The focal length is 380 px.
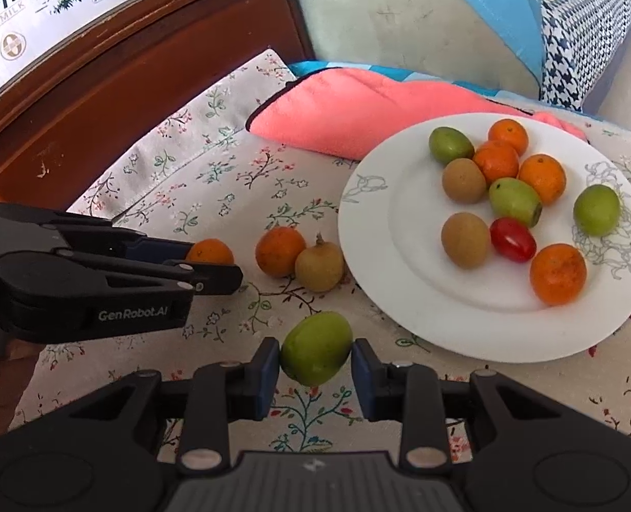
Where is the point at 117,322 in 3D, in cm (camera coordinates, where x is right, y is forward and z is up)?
(-7.5, 13.0, -2.5)

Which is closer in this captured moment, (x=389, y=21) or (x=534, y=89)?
(x=534, y=89)

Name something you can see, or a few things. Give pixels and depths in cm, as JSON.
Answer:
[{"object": "floral tablecloth", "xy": [627, 400], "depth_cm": 13.3}, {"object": "smooth green oval fruit", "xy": [317, 347], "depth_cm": 13.4}]

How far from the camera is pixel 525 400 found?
0.234 feet

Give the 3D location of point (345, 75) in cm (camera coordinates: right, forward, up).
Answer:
(3.0, 34.6, 17.8)

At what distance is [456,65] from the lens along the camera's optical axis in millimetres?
364

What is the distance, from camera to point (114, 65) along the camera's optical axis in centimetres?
32.4

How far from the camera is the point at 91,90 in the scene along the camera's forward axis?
0.318 m

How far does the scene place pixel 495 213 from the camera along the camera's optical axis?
0.722ft

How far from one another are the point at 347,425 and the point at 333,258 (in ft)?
0.300

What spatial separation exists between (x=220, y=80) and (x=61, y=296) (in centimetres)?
38.0

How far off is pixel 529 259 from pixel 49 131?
1.399ft

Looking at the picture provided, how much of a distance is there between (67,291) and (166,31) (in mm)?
356

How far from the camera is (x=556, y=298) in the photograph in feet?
0.532

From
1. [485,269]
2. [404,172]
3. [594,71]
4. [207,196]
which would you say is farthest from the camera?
[594,71]

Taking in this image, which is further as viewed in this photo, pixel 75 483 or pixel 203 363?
pixel 203 363

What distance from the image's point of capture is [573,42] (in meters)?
0.359

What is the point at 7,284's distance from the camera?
9.6cm
